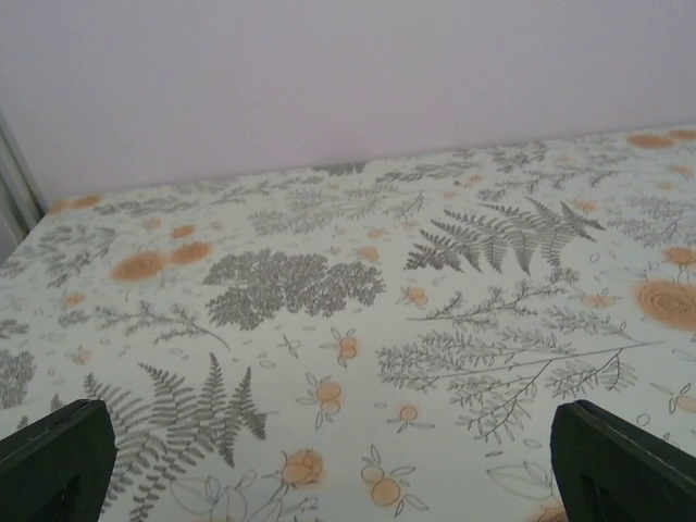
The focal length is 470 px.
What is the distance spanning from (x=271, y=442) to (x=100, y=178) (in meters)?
0.374

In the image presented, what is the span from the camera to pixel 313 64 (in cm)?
43.7

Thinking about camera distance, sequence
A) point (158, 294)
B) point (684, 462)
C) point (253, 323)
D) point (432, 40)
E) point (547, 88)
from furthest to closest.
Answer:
1. point (547, 88)
2. point (432, 40)
3. point (158, 294)
4. point (253, 323)
5. point (684, 462)

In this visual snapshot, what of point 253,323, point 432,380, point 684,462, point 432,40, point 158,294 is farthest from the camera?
point 432,40

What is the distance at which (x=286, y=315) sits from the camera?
30.0 cm

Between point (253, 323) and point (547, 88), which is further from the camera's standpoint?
point (547, 88)

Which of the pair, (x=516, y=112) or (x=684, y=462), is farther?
(x=516, y=112)

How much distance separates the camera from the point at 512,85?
47.1 centimetres

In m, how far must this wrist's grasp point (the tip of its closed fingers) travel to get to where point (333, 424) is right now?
0.144

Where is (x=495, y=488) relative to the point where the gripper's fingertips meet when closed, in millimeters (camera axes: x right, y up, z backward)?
(65, -62, -106)

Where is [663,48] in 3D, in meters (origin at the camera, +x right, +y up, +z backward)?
(0.306, 0.206, -0.468)

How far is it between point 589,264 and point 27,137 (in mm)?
505

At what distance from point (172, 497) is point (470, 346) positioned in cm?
17.0

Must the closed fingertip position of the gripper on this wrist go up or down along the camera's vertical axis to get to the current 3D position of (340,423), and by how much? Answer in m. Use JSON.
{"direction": "down", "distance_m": 0.046}

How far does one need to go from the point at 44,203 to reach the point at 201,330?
0.310 m

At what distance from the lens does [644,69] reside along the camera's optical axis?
0.477 m

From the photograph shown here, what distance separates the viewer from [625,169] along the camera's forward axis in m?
0.435

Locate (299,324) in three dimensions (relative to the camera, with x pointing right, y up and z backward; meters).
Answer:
(-0.031, -0.040, -0.293)

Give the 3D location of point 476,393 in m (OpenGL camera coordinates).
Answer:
(0.065, -0.067, -0.242)

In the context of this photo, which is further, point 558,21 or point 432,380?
point 558,21

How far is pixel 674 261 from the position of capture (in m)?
0.320

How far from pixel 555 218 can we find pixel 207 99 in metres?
0.327

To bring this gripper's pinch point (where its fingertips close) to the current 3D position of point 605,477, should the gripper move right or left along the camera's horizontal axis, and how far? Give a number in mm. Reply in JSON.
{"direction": "right", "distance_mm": 46}

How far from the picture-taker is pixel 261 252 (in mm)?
363

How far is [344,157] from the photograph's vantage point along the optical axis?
0.493 m

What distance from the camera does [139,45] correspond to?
1.340 ft

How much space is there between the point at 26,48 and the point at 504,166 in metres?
0.448
